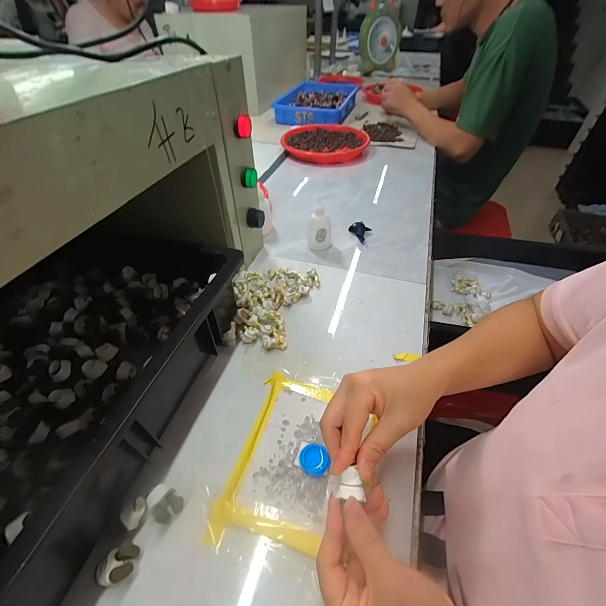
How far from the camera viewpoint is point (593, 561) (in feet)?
0.52

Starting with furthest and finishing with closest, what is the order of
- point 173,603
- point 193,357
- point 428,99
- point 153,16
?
point 428,99, point 153,16, point 193,357, point 173,603

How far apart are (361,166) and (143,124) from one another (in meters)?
0.70

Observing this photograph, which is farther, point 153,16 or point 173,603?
point 153,16

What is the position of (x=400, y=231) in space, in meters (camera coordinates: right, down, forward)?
(0.194, -0.143, 0.601)

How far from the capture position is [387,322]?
432 mm

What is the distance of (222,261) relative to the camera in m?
0.38

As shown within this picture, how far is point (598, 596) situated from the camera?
0.501 feet

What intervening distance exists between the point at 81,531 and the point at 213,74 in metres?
0.46

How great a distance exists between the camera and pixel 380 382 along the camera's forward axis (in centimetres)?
25.0

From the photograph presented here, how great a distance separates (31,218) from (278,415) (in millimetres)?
270

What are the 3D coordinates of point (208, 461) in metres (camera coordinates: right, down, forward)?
(-0.095, 0.159, 0.303)

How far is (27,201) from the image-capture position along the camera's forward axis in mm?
184

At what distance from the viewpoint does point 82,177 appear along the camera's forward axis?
8.40 inches

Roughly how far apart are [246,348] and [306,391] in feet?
0.33

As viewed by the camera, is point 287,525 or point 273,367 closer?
point 287,525

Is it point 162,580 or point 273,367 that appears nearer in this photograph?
point 162,580

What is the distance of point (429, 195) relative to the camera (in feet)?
2.32

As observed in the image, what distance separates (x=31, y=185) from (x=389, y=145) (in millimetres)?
966

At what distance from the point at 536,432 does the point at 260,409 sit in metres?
0.26

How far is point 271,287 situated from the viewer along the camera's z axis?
0.47 meters

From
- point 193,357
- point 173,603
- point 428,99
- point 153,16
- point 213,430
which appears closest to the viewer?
point 173,603

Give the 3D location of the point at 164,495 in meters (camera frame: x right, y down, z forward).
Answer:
(-0.124, 0.173, 0.271)
